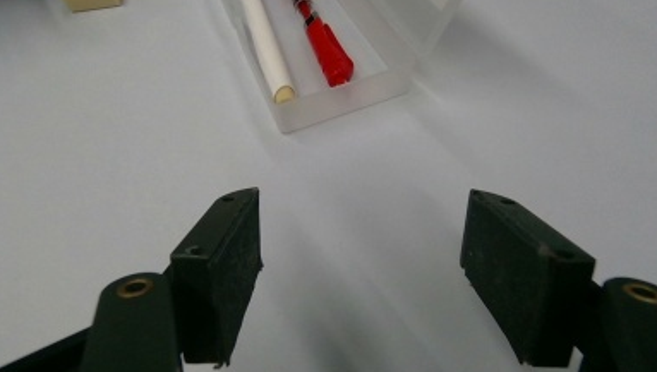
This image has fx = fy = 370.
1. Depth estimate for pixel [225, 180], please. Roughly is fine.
16cm
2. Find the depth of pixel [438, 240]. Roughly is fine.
14cm
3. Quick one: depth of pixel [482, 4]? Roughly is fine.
22cm
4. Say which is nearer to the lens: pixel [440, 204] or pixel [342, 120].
pixel [440, 204]
